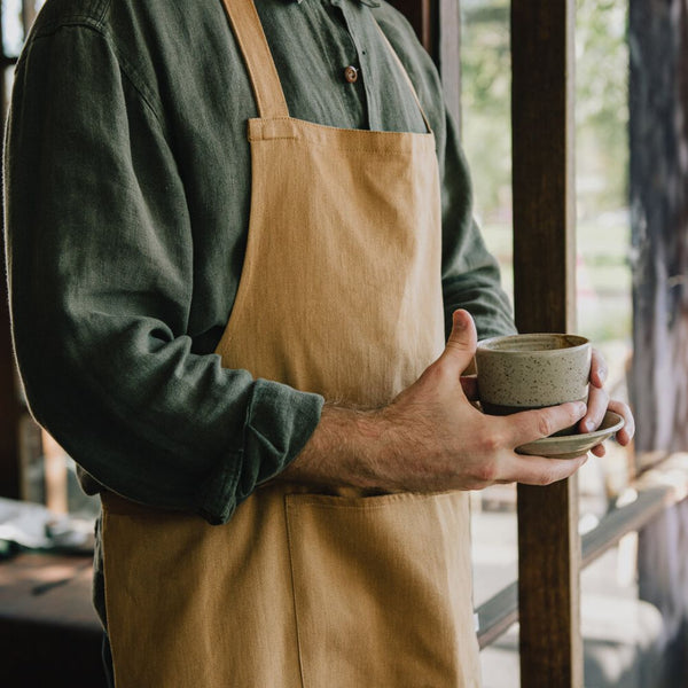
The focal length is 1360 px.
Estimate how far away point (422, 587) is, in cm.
111.2
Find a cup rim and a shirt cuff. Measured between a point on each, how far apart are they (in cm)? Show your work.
Cup rim: pixel (506, 338), depth ≈ 109.6 cm
Shirt cuff: pixel (262, 446), depth ≈ 98.0 cm
Difference across the image ≈ 20.5 cm
Depth difference = 109.6 - 98.0 = 11.6 cm
Straight-line distance = sqrt(difference across the image^2 + depth difference^2) = sqrt(20.5^2 + 11.6^2) = 23.6 cm
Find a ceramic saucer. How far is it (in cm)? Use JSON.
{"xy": [573, 440], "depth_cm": 103.4}
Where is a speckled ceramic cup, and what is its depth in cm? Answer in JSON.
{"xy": [532, 372], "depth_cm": 103.2}
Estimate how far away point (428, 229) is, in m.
1.171
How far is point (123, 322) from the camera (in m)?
0.975
